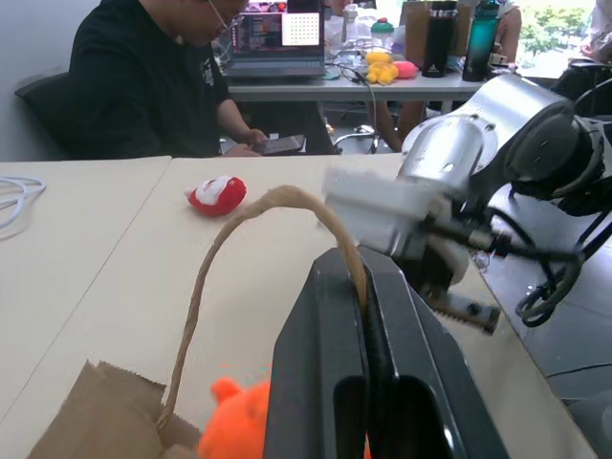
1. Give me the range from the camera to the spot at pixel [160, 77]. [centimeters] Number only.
87.3
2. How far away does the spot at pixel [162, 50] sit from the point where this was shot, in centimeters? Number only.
86.1
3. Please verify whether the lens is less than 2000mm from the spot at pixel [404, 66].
Yes.
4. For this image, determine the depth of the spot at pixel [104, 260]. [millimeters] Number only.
446
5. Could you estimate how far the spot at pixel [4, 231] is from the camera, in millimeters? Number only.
496
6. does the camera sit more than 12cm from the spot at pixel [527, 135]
Yes.
